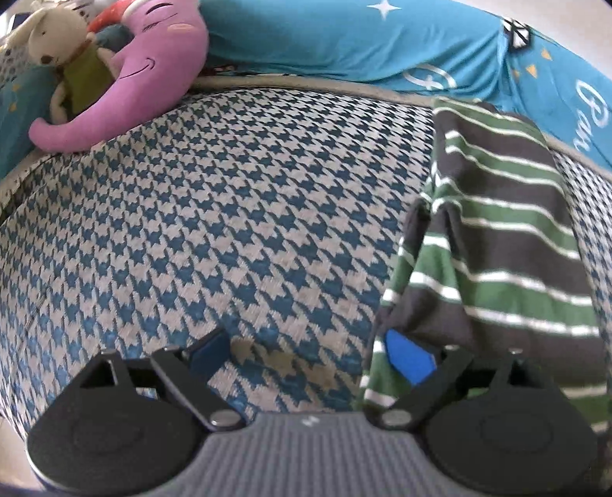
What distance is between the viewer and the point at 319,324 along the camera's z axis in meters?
0.164

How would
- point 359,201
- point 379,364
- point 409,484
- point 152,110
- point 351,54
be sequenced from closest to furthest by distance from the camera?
point 409,484 < point 379,364 < point 359,201 < point 152,110 < point 351,54

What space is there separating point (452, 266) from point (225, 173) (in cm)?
20.5

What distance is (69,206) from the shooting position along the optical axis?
233 mm

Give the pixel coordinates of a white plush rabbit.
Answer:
(67,47)

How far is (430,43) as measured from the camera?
305mm

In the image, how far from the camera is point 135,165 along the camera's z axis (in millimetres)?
271

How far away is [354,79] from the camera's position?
36.8 cm

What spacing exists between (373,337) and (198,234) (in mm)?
146

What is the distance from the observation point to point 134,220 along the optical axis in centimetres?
22.3

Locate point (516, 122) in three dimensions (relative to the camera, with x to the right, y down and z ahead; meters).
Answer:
(0.252, -0.157, 0.257)

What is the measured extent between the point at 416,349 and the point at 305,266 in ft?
0.328

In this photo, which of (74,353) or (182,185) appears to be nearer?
(74,353)

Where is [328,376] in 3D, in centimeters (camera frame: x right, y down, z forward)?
(1.2, 6.8, 14.4)

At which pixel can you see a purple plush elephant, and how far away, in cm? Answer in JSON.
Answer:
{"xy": [149, 70], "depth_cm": 27.0}

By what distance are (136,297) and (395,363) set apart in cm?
16.9

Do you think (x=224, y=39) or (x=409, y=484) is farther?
(x=224, y=39)

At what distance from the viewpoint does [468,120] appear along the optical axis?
258mm

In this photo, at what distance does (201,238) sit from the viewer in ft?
0.682
